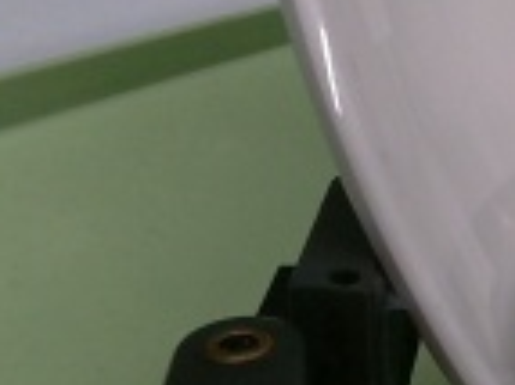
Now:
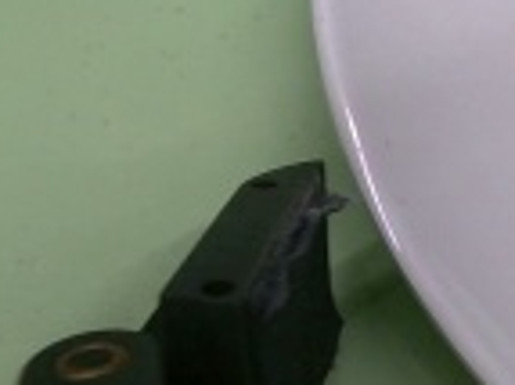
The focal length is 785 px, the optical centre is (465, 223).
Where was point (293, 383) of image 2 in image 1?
on the gripper
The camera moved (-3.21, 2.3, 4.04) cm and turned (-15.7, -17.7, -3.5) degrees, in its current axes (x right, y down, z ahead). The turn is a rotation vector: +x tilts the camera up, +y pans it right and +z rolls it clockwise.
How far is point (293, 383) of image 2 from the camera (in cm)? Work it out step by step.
Match in image 1: it moves with the camera, so can't triangulate
Depth by eye ≈ 7.8 cm
